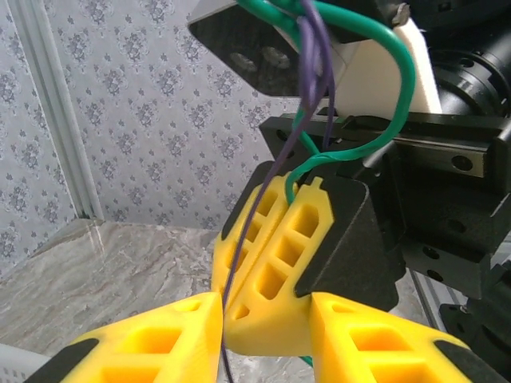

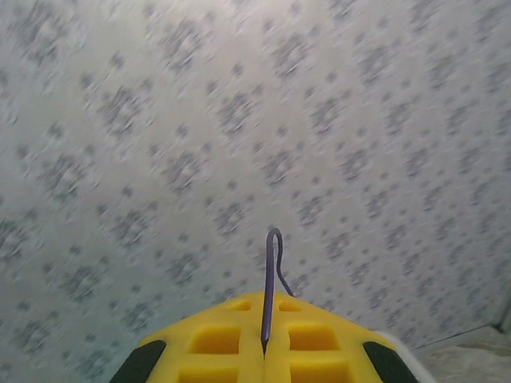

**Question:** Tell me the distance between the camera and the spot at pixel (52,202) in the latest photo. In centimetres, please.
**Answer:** 31.2 centimeters

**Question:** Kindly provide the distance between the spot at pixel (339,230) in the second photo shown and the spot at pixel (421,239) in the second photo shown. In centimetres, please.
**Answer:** 18.6 centimeters

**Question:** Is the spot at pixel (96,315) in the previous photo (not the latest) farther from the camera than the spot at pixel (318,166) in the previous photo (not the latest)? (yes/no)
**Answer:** yes

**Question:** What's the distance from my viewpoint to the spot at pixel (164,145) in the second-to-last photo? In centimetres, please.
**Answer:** 67.2 centimeters

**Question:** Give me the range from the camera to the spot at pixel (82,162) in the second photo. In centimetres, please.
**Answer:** 30.8 centimeters

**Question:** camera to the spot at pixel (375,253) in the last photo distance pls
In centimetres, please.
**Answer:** 51.9 centimeters

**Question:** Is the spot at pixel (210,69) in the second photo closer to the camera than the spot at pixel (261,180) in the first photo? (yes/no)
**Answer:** no

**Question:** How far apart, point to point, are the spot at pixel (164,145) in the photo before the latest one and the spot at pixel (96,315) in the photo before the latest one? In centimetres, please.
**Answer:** 35.5 centimeters

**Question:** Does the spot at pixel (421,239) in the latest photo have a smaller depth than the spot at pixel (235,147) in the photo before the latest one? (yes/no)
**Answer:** yes

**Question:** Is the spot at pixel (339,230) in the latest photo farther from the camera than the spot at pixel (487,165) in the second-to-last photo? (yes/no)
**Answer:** yes

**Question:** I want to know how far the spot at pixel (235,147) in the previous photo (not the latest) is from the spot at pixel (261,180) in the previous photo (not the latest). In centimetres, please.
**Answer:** 53.1 centimeters

